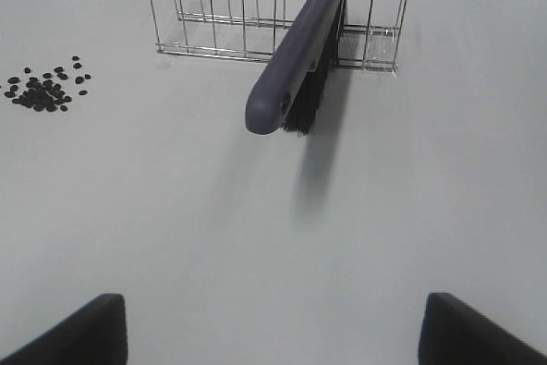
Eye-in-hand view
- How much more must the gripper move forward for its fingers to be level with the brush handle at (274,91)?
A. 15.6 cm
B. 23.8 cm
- B
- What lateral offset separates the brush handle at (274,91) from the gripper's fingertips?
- right: 0.6 cm
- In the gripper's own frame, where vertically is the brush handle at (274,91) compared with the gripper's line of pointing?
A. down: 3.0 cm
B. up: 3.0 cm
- B
